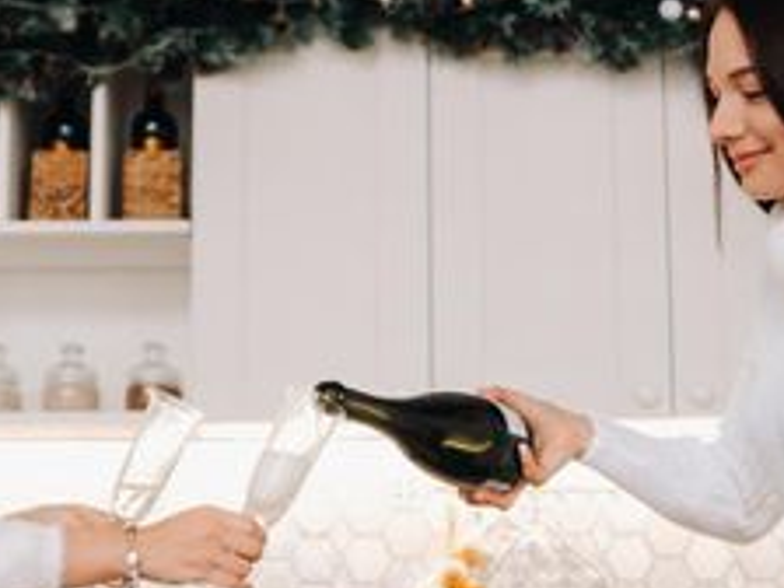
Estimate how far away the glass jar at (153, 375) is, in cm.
316.6
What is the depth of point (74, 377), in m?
3.164
